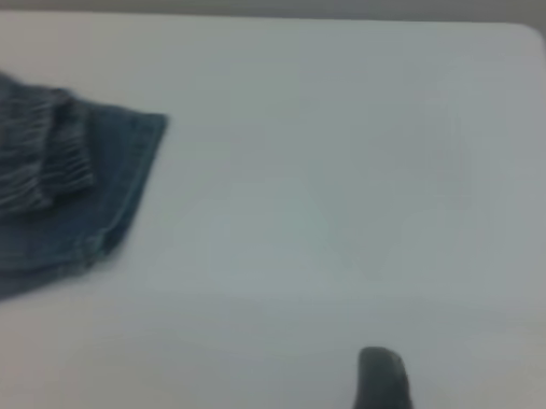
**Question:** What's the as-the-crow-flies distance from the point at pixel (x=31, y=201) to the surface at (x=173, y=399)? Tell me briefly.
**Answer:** Straight line: 19.0 centimeters.

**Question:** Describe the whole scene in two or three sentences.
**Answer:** A plain, pale grey-white surface fills most of the view, with a darker strip along the top. A crumpled piece of dark blue, denim-like fabric lies at the left edge, partly out of frame. A dark, rounded tip, probably a gripper finger, pokes up from the bottom edge, right of center.

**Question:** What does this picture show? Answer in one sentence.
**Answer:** It shows a folded or crumpled dark blue cloth at the left of a mostly empty pale surface, with a dark fingertip-like part at the bottom edge.

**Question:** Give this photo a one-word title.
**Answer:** Fabric

